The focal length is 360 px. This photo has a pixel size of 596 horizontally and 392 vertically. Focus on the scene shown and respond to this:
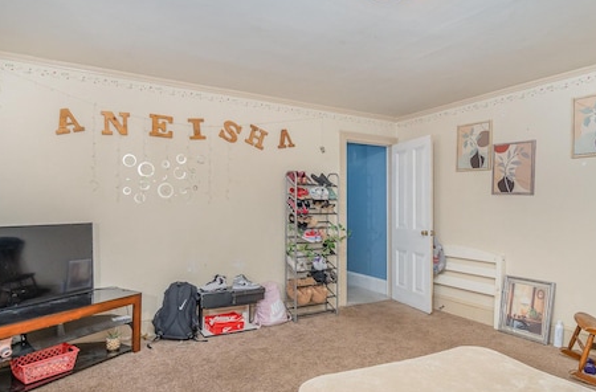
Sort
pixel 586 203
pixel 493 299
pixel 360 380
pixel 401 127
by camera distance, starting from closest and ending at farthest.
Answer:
pixel 360 380, pixel 586 203, pixel 493 299, pixel 401 127

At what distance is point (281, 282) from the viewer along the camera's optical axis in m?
4.09

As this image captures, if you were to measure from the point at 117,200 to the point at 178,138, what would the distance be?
0.80 m

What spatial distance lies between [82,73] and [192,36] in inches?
50.1

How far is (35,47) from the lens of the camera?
9.49ft

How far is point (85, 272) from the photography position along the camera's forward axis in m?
2.99

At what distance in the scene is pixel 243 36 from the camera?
262 cm

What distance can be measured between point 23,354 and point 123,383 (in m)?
0.69

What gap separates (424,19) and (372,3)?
1.28 ft

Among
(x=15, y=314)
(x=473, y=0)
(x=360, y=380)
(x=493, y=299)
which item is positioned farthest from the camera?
(x=493, y=299)

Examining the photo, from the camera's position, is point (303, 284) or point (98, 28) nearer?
point (98, 28)

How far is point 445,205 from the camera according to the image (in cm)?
427

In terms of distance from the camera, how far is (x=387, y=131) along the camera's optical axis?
15.9 feet

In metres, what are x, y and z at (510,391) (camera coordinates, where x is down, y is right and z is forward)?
(0.70, 0.76, 1.22)

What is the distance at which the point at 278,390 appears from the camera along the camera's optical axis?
2.35 meters

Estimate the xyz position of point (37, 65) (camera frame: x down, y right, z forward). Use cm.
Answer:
(-103, -208, 311)

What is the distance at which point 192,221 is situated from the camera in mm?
3657

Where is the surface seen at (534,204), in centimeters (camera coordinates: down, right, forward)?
(9, 227, 340)

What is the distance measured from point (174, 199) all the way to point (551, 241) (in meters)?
3.57

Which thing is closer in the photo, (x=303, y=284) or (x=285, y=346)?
(x=285, y=346)

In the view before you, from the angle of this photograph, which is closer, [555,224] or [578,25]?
[578,25]

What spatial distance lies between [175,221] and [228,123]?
1129 millimetres

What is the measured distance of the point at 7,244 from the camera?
103 inches
